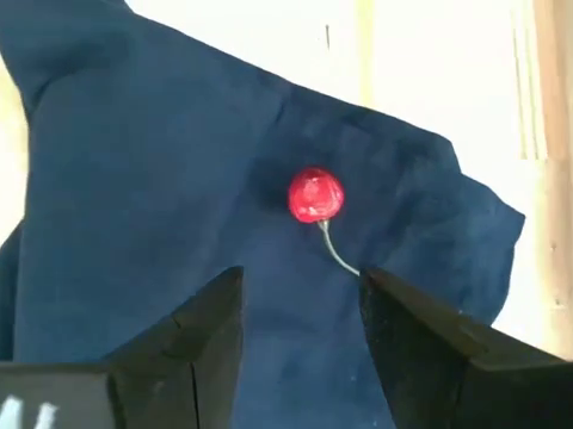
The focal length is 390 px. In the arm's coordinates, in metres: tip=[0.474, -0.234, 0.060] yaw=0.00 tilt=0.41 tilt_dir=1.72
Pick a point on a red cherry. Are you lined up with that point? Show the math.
Red cherry: at (316, 194)
Going straight down, the gripper lands at: (303, 263)
Offset right in the image ≈ 0.005 m
Offset up in the image ≈ 0.028 m
Image right, in the arm's axes = (cos(yaw), sin(yaw)) = (cos(0.00), sin(0.00)) = (1.000, 0.000)
Image up, in the arm's axes = (-sin(yaw), cos(yaw)) = (0.000, 1.000)
Move = offset right · image right + offset up · image up = 0.005 · (1.000, 0.000) + 0.028 · (0.000, 1.000) = (0.005, 0.028) m
Target = tip + move = (0.474, -0.234) + (0.005, 0.028) = (0.479, -0.206) m
Distance to move = √(0.005² + 0.028²) = 0.028 m
Lined up (within 0.02 m)? 0.028 ≥ 0.02, so no
